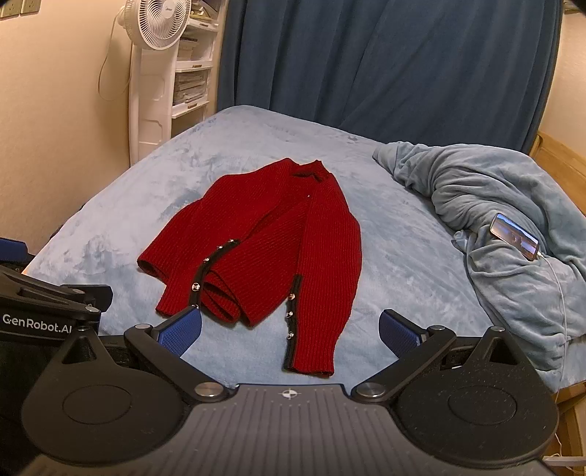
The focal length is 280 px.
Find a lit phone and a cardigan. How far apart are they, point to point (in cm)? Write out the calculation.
Lit phone: at (515, 242), depth ≈ 53.6 cm
Cardigan: at (271, 249), depth ≈ 48.9 cm
Gap across the image ≈ 61.2 cm
Depth gap = 53.6 - 48.9 = 4.7 cm
Distance = √(gap across the image² + depth gap²) = √(61.2² + 4.7²) = 61.4 cm
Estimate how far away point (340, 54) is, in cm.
124.9
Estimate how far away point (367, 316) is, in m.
0.462
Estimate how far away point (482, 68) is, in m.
1.083
